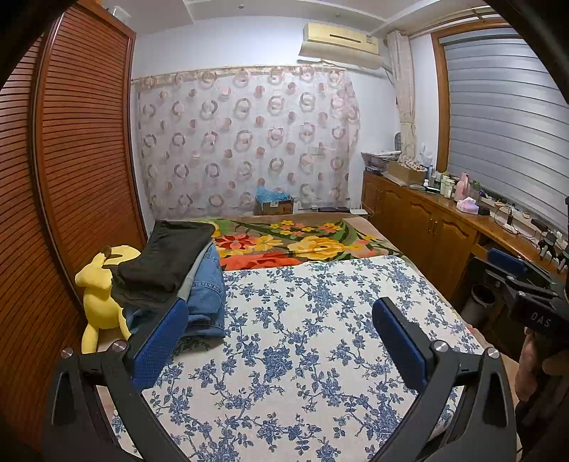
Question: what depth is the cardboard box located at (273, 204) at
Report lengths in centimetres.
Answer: 194 centimetres.

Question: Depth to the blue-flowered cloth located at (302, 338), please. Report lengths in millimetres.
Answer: 346 millimetres.

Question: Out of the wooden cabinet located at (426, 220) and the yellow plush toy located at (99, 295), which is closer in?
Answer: The yellow plush toy.

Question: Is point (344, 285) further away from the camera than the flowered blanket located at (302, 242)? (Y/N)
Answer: N.

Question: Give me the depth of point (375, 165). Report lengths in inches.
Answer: 79 inches.

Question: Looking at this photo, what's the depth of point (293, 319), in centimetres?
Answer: 38 centimetres.

